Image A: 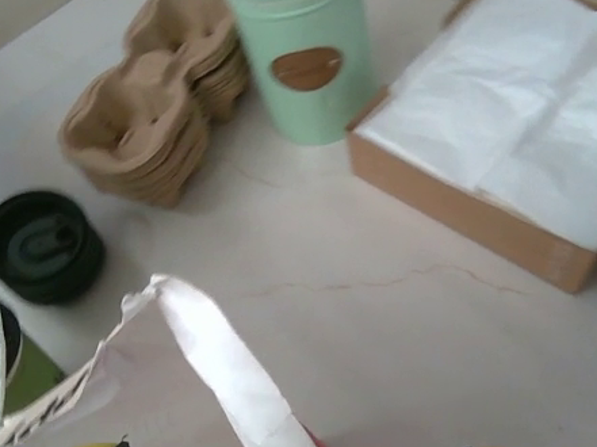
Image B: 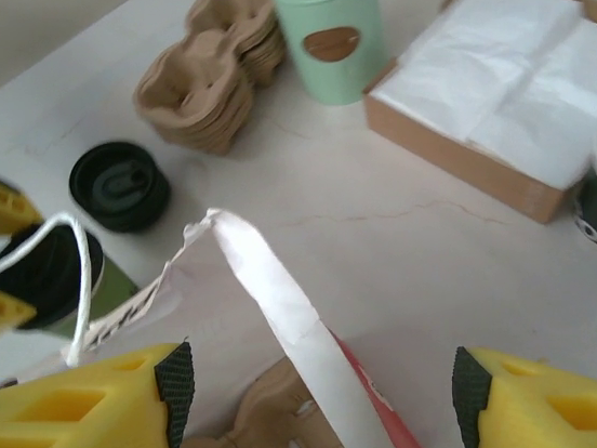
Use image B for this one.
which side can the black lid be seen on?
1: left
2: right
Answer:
1
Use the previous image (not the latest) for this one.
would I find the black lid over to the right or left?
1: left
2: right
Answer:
1
